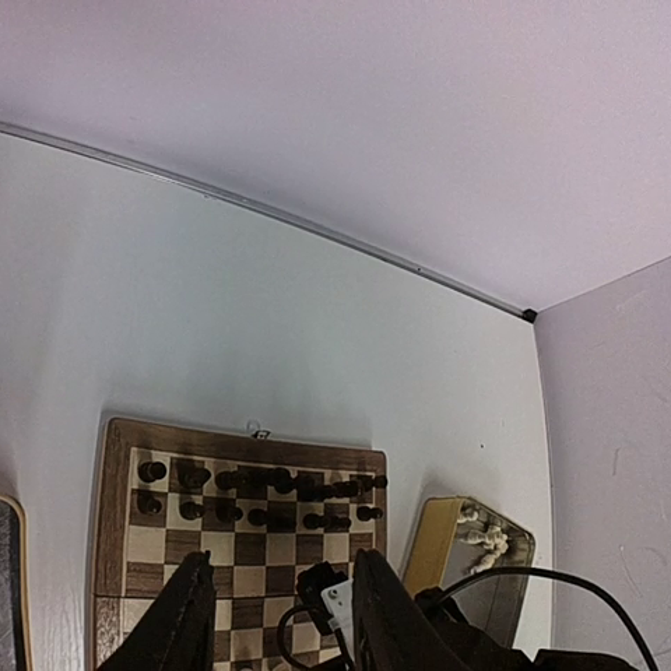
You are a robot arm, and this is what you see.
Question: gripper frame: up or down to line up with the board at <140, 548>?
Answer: Down.

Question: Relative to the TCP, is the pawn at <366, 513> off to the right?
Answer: Yes.

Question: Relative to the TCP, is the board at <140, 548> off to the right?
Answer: No.

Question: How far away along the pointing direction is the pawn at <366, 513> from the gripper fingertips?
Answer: Approximately 26.0 centimeters.

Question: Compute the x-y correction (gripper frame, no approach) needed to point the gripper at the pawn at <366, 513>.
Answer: Right: 7.8 centimeters, then down: 26.8 centimeters.

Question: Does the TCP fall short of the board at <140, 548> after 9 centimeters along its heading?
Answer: Yes.

